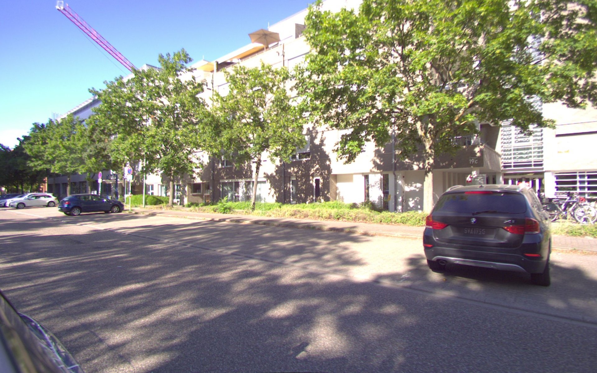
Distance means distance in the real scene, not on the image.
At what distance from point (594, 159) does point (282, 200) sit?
18.5 metres

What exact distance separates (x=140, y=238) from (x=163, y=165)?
11144 millimetres

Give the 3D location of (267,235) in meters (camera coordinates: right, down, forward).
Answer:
(-0.90, 1.65, 10.62)

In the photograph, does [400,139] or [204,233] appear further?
[400,139]

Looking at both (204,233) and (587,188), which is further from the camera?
(587,188)

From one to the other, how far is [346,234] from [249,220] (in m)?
6.06

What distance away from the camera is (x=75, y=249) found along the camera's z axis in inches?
331

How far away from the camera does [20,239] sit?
10497mm

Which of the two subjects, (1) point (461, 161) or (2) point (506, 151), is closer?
(1) point (461, 161)

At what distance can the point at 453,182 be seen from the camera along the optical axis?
65.0 ft

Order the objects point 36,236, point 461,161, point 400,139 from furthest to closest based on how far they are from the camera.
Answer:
point 461,161 > point 400,139 > point 36,236

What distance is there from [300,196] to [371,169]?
5824 millimetres

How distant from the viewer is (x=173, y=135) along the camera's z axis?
20.5 m

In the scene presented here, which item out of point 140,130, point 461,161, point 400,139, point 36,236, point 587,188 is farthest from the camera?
point 140,130

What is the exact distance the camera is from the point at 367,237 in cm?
949

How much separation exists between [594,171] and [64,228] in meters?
27.5

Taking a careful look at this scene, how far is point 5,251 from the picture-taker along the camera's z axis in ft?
26.6

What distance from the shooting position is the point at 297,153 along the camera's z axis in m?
16.2

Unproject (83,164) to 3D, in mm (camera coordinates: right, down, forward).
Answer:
(-23708, -2273, 34959)

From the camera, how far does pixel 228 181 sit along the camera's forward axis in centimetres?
2783

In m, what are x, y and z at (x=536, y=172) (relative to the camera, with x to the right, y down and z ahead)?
(14.86, -0.77, 18.97)

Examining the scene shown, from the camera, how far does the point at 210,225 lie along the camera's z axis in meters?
13.7

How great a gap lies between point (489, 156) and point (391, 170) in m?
4.93
